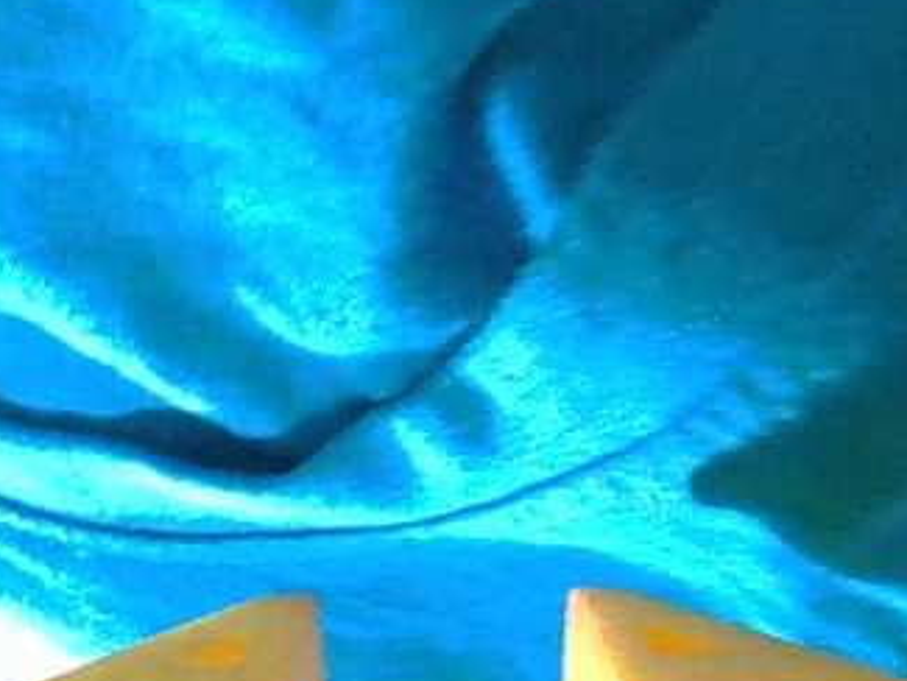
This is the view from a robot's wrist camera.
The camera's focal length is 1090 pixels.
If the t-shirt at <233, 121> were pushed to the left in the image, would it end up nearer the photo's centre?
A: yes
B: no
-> B
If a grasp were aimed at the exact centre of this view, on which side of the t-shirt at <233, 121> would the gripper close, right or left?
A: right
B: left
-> A
